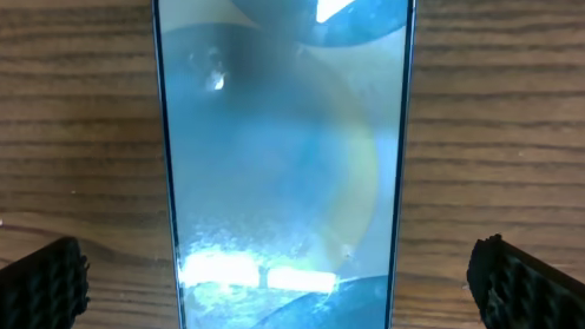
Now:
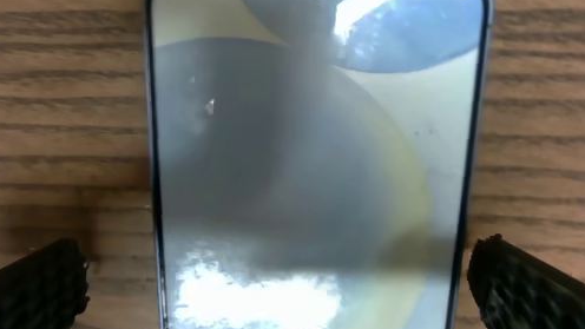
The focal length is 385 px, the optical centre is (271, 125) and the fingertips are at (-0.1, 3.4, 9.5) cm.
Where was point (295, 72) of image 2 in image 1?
[268, 49]
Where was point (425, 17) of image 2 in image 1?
[364, 4]
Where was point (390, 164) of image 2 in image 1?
[343, 118]
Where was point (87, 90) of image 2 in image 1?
[110, 67]
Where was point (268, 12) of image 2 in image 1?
[246, 3]
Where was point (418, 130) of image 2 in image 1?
[363, 91]
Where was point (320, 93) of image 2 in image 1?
[287, 64]
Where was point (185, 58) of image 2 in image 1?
[185, 40]
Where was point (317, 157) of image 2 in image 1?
[290, 117]
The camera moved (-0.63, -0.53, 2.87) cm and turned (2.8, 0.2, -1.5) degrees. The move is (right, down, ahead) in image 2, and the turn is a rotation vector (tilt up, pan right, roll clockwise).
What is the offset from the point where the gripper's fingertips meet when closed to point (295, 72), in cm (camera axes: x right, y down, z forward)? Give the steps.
Match in image 1: (268, 49)
Lens distortion: small
Without the rotation = (268, 49) rotated by (-2.8, -0.2, 1.5) degrees = (268, 68)
Shift in x = 268 - 295 = -27 px
Pixels from centre = 268 - 271 = -3 px
Depth = (focal length * move right - pixels from centre * move ahead) / shift = (385 * (-0.63) - (-3) * 2.87) / (-27) = (-242.55 - (-8.61)) / (-27) = -233.94 / (-27) = 8.7 cm
Right of the camera = (x - centre x) * depth / focal length = (295 - 271) * 8.7 / 385 = 0.5 cm
Down from the camera = (y - centre y) * depth / focal length = (72 - 125) * 8.7 / 385 = -1.2 cm
Offset = (right, down, depth) - fingertips = (0.5, -1.2, 8.7) - (-0.1, 3.4, 9.5) = (0.6, -4.6, -0.8) cm
If I closed now, would that point be between the fingertips? no
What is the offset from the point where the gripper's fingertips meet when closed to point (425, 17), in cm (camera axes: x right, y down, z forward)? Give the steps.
Match in image 1: (364, 4)
Lens distortion: small
Without the rotation = (364, 4) rotated by (-2.8, -0.2, 1.5) degrees = (364, 27)
Shift in x = 364 - 425 = -61 px
Pixels from centre = 364 - 271 = 93 px
Depth = (focal length * move right - pixels from centre * move ahead) / shift = (385 * (-0.63) - 93 * 2.87) / (-61) = (-242.55 - 266.91) / (-61) = -509.46 / (-61) = 8.4 cm
Right of the camera = (x - centre x) * depth / focal length = (425 - 271) * 8.4 / 385 = 3.4 cm
Down from the camera = (y - centre y) * depth / focal length = (17 - 125) * 8.4 / 385 = -2.4 cm
Offset = (right, down, depth) - fingertips = (3.4, -2.4, 8.4) - (-0.1, 3.4, 9.5) = (3.5, -5.8, -1.1) cm
If I closed now, would that point be between the fingertips? no
